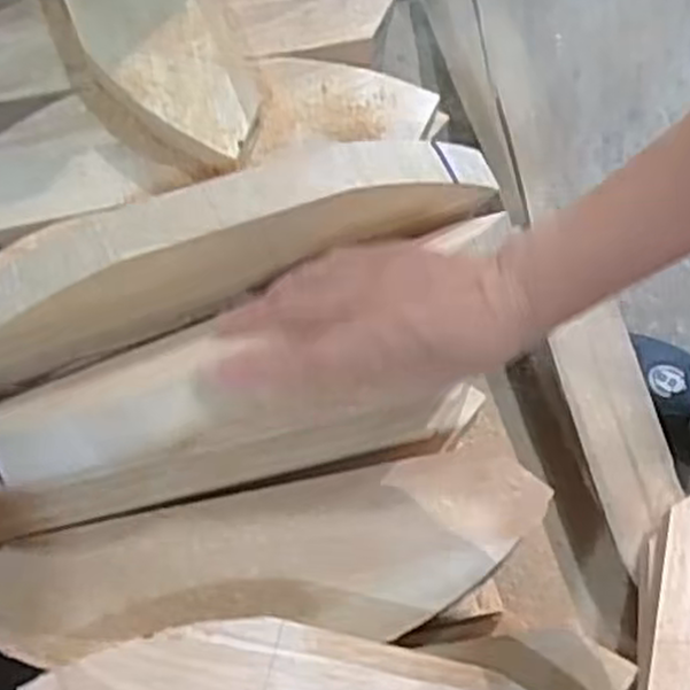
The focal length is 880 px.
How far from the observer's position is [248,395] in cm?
43.0

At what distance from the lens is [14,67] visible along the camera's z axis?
1.894ft

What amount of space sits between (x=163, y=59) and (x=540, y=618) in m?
0.627

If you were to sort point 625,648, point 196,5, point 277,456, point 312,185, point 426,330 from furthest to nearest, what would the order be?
point 625,648 > point 196,5 > point 277,456 > point 312,185 > point 426,330

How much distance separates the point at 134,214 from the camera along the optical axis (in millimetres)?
457

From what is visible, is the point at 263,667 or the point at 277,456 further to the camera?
the point at 277,456

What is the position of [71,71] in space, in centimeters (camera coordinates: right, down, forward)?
(-18.7, -18.8, 60.0)

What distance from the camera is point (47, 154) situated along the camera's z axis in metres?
0.568

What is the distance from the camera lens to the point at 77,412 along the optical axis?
0.428 m

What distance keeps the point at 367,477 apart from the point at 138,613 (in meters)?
0.143

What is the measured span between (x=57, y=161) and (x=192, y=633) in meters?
0.307

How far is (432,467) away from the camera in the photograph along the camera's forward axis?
0.516 metres

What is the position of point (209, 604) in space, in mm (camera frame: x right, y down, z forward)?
(-72, 139, 483)

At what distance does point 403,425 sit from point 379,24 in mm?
300

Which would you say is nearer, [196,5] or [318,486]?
[318,486]

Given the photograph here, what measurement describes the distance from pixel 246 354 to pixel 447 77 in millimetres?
742

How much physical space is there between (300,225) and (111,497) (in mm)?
186

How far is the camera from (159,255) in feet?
1.507

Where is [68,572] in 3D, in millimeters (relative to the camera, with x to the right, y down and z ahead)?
(-149, 122, 488)

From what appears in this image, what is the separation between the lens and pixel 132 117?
22.50 inches

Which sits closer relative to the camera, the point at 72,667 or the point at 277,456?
the point at 72,667

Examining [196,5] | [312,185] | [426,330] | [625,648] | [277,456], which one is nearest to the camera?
[426,330]

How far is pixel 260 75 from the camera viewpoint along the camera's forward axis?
595mm
